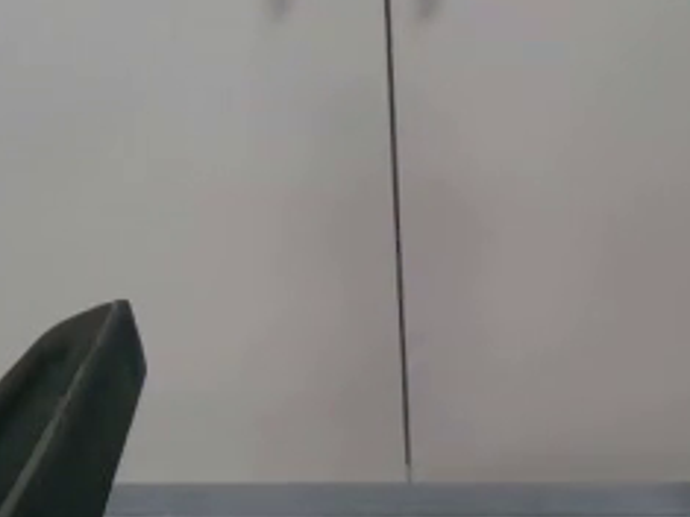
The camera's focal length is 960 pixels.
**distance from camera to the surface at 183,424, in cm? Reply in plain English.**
The surface at 183,424 lies at roughly 75.1 cm from the camera.

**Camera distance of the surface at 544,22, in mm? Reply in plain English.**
Measured from the camera, the surface at 544,22 is 530 mm away.

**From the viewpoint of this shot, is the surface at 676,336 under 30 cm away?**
no

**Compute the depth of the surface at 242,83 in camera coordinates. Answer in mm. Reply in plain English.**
Seen from the camera, the surface at 242,83 lies at a depth of 564 mm.

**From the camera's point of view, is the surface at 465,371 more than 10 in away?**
yes

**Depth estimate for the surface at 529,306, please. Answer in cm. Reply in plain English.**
Seen from the camera, the surface at 529,306 lies at a depth of 65.8 cm.

